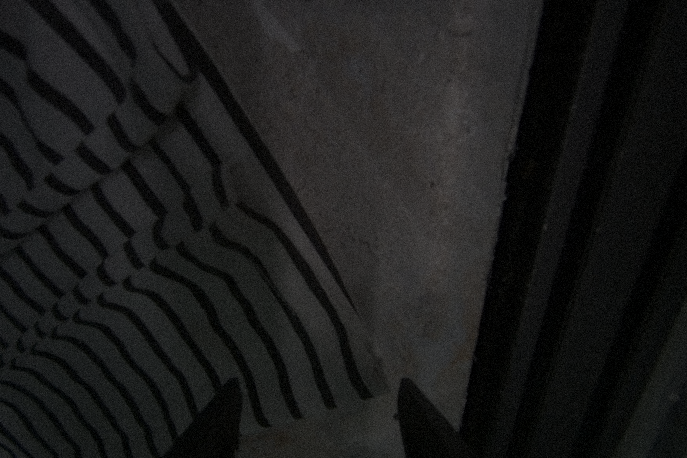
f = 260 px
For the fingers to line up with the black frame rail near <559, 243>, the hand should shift 3.6 inches right.
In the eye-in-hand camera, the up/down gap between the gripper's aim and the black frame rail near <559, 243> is 1.6 inches up.
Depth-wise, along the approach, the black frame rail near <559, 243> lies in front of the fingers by 1.1 inches.
